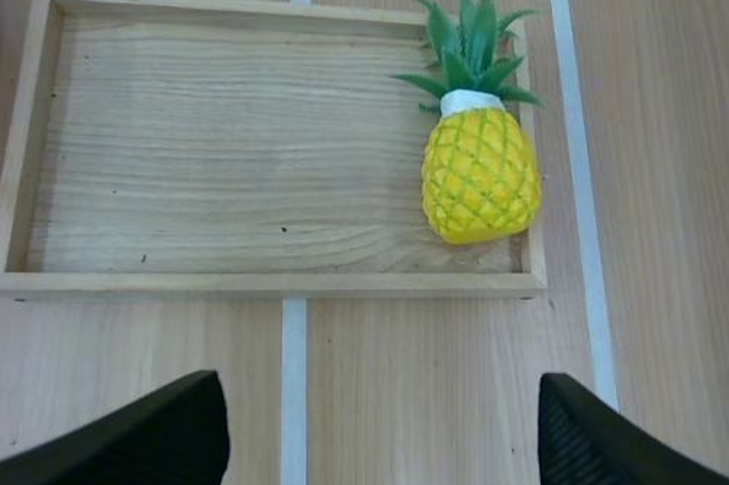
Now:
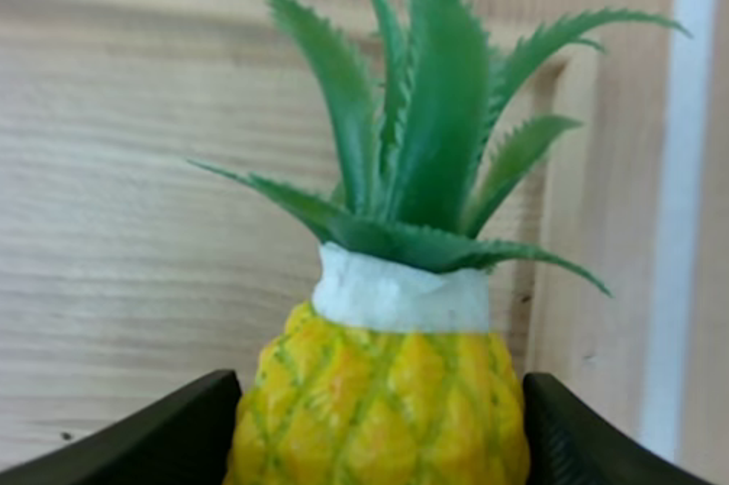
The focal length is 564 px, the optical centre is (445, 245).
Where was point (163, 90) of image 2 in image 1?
[316, 59]
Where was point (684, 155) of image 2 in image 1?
[570, 81]
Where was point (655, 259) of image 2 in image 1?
[567, 128]
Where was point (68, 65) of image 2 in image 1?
[266, 50]
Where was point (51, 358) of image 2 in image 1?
[271, 191]
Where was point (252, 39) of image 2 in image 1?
[361, 33]
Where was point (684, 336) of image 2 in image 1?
[588, 163]
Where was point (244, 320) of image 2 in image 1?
[372, 164]
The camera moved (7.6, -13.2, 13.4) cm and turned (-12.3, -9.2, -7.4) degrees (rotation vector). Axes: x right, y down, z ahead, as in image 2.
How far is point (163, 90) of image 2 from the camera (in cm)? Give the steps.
Match in image 1: (316, 59)
Lens distortion: small
With the camera's turn undone = (316, 59) rotated by (12.3, 9.2, 7.4) degrees = (435, -93)
Shift in x = 435 - 163 = 272 px
Pixels from centre = 435 - 445 = -10 px
Depth = (focal length * move right - pixels from centre * move ahead) / shift = (564 * 7.6 - (-10) * 13.4) / 272 = (4286.4 - (-134)) / 272 = 4420.4 / 272 = 16.3 cm
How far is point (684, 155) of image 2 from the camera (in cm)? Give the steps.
Match in image 1: (570, 81)
Lens distortion: small
With the camera's turn undone = (570, 81) rotated by (12.3, 9.2, 7.4) degrees = (719, -48)
Shift in y = -48 - 155 = -203 px
Pixels from centre = -48 - 245 = -293 px
Depth = (focal length * move down - pixels from centre * move ahead) / shift = (564 * (-13.2) - (-293) * 13.4) / (-203) = (-7444.8 - (-3926.2)) / (-203) = -3518.6 / (-203) = 17.3 cm
